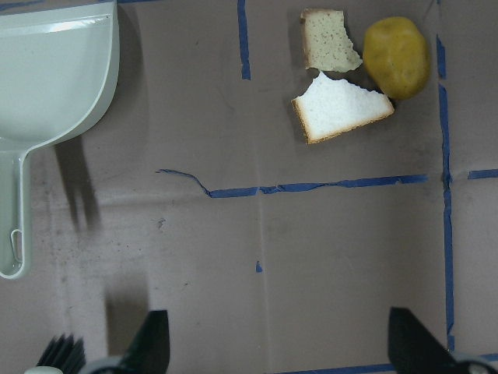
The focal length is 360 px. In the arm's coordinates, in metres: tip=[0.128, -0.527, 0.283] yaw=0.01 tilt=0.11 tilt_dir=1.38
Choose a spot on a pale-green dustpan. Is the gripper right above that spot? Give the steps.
Pale-green dustpan: pixel (59, 54)
Going straight down, the gripper lands at: (256, 232)
Error right in the image: about -0.229 m
Error up in the image: about 0.218 m
Image right, in the arm's axes = (cos(yaw), sin(yaw)) = (cos(0.01), sin(0.01)) = (1.000, 0.010)
Image up, in the arm's axes = (-sin(yaw), cos(yaw)) = (-0.010, 1.000)
Move = error right * image right + error up * image up = -0.229 * (1.000, 0.010) + 0.218 * (-0.010, 1.000) = (-0.231, 0.216) m
Target = tip + move = (0.128, -0.527) + (-0.231, 0.216) = (-0.103, -0.311) m
Length of the move = sqrt((-0.231)^2 + 0.216^2) = 0.316 m
Lined up (within 0.02 m)? 0.316 >= 0.02, so no
